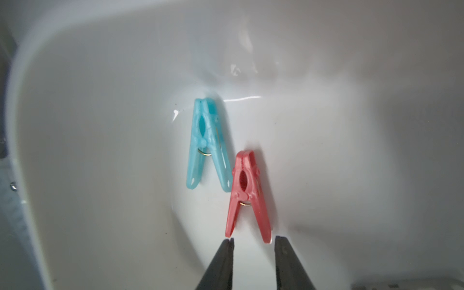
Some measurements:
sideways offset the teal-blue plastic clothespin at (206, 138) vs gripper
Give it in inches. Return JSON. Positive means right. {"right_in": -1.0}
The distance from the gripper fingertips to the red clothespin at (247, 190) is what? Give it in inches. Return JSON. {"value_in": 1.1}
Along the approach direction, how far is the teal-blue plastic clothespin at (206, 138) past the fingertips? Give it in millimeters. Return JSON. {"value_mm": 30}
